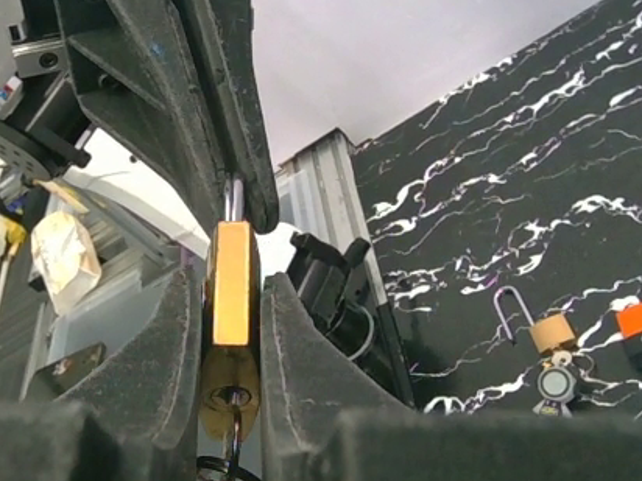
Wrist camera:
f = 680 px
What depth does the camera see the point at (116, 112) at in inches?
7.9
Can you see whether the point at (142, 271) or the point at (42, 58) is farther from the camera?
point at (142, 271)
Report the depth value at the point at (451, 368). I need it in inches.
24.1
